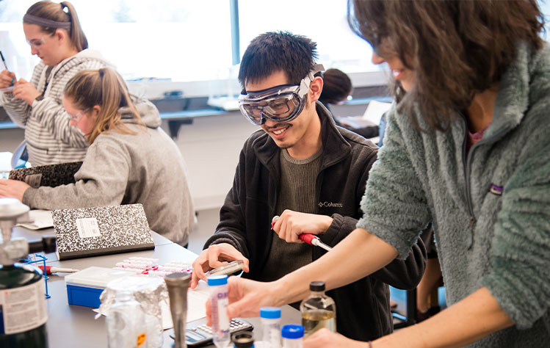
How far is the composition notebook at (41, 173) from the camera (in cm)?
247.7
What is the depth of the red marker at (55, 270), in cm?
177.0
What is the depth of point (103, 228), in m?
1.97
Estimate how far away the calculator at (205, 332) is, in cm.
130.4
